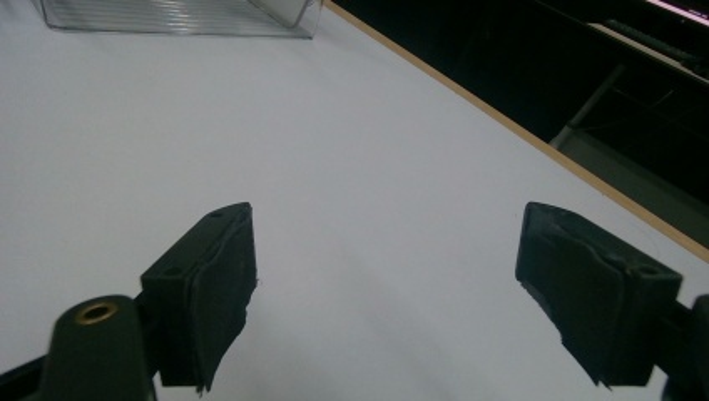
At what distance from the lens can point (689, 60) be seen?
1.053m

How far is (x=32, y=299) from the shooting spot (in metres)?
0.135

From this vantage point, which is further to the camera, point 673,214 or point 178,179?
point 673,214

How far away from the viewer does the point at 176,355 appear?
65mm

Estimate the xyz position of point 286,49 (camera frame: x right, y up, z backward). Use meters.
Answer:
(-0.070, 0.159, -0.382)

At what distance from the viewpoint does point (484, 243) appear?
0.247 meters

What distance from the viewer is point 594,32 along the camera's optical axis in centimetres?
92.9

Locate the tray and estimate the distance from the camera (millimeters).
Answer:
(168, 17), 340 millimeters

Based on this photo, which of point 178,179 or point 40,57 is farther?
point 40,57

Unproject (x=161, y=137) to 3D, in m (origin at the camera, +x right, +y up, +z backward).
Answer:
(-0.117, 0.038, -0.221)

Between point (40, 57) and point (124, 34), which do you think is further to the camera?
point (124, 34)

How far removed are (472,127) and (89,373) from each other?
1.280 ft

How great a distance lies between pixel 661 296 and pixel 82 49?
342mm

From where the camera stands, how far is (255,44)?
365mm

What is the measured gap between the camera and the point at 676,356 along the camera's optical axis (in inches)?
2.43

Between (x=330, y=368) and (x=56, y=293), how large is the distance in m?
0.111

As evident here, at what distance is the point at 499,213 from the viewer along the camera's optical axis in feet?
0.920

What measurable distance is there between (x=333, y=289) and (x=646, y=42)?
146.4 centimetres
